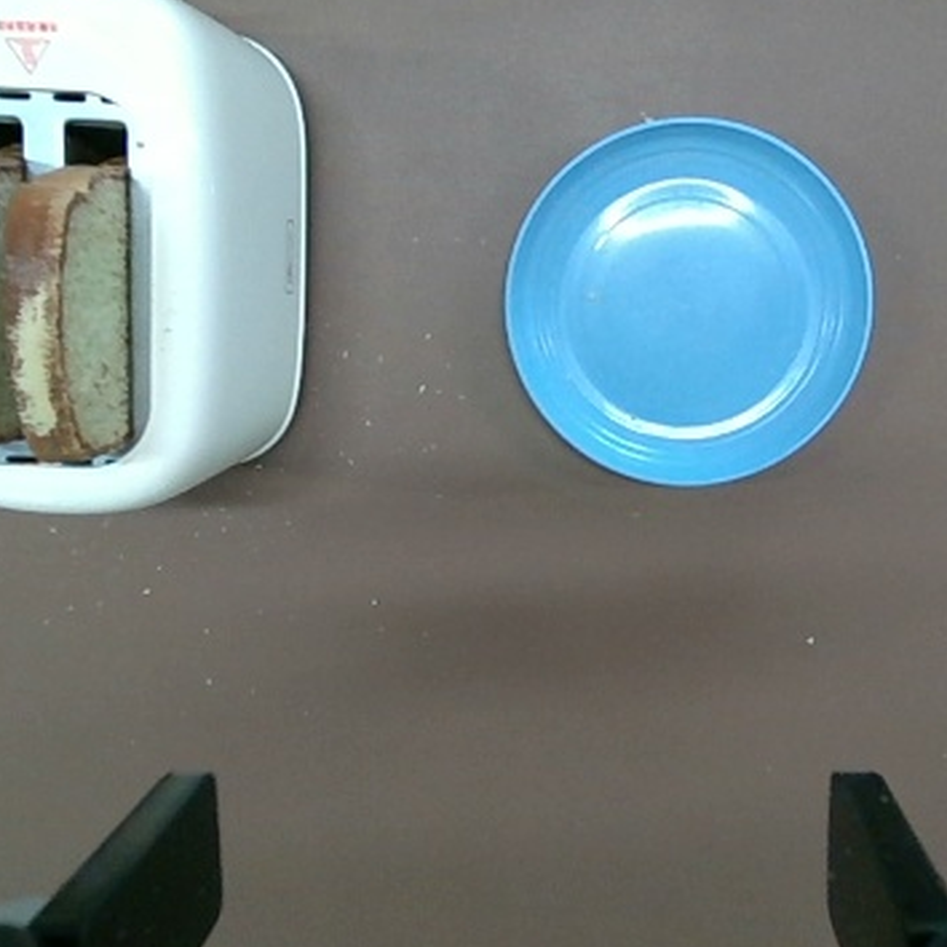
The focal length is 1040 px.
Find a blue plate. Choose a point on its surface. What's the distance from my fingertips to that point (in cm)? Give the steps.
Where the fingertips would meet: at (527, 794), depth: about 16.4 cm
Blue plate: at (686, 282), depth: about 57.6 cm
Forward = object depth - fingertip depth = 57.6 - 16.4 = 41.2 cm
Right of the fingertips: about 6.2 cm
Down from the fingertips: about -12.9 cm
Total distance = sqrt(forward^2 + right^2 + down^2) = sqrt(41.2^2 + 6.2^2 + (-12.9)^2) = 43.6 cm
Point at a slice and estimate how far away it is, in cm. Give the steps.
Location: (68, 218)
Edges: (68, 169), (68, 461)
Span in the image = 461 - 169 = 292 px
Physical span: about 10.4 cm
Depth = focal length * physical span / span in the image = 1040 * 10.4 / 292 = 37.0 cm
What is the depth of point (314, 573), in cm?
60.0
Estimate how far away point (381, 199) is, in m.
0.572
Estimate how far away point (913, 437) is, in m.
0.598
